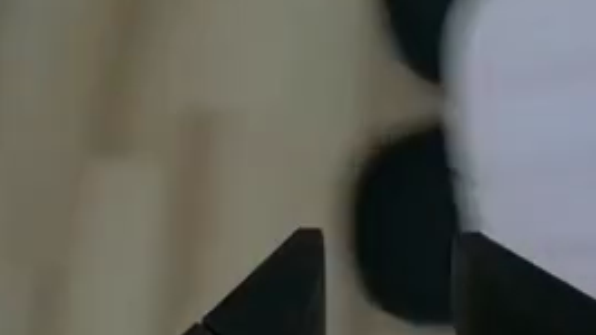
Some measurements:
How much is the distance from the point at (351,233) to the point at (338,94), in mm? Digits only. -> 72
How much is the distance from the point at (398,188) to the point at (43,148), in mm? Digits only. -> 195
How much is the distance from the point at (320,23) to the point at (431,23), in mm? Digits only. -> 67
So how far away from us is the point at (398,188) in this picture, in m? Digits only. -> 0.279
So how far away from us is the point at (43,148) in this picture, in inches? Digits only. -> 14.8
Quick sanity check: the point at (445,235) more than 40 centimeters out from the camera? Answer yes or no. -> no
